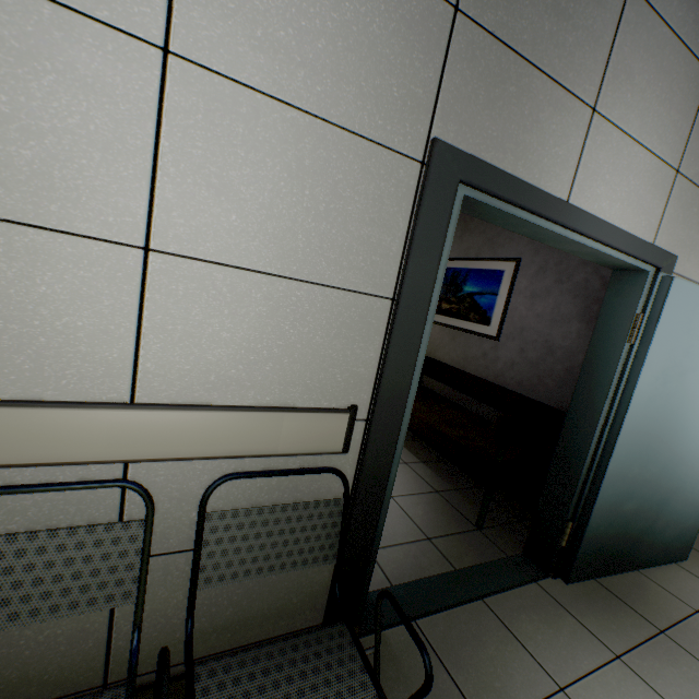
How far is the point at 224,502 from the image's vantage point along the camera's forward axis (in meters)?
1.23

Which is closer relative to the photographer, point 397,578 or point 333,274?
point 333,274

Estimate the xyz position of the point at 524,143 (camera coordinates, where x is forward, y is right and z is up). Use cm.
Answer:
(142, 71, 84)

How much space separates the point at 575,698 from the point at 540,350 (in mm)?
2534

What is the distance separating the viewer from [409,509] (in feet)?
9.26

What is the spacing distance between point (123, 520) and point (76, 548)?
0.14m

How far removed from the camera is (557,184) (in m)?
1.55

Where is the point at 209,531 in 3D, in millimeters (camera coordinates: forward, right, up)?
(1128, -453, -587)

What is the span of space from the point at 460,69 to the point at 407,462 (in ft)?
10.7

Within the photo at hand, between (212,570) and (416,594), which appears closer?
(212,570)

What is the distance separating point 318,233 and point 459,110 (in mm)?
699

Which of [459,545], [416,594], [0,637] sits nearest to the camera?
[0,637]

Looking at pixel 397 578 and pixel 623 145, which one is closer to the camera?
pixel 623 145

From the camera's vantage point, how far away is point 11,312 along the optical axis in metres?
0.86

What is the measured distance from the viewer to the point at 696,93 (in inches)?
71.7

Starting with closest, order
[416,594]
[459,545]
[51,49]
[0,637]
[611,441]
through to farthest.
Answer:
1. [51,49]
2. [0,637]
3. [416,594]
4. [611,441]
5. [459,545]

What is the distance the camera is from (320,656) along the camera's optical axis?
3.67ft

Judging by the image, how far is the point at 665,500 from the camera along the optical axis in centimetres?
251

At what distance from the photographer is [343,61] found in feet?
3.45

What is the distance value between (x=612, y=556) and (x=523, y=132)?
109 inches

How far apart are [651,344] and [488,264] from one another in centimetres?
224

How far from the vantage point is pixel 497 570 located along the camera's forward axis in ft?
7.54

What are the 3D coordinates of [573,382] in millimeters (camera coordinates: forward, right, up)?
(3088, 1983, -294)
